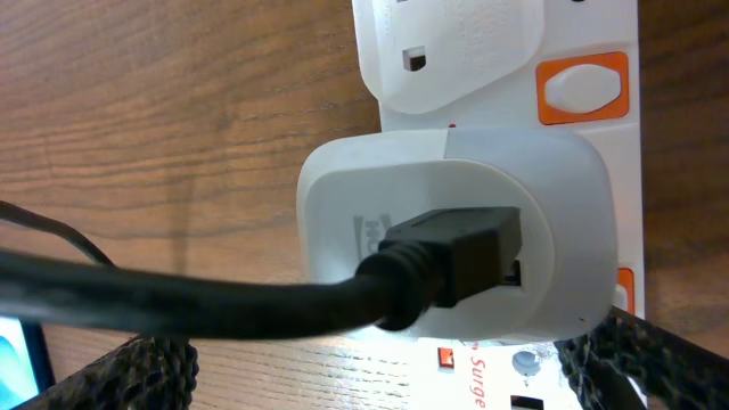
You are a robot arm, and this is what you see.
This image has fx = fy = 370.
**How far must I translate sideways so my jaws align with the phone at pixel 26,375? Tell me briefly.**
Just about 23.8 centimeters left.

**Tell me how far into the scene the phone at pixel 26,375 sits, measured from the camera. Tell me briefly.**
It's roughly 26.1 centimeters from the lens.

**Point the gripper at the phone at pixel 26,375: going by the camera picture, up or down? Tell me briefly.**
Down, as the camera sees it.

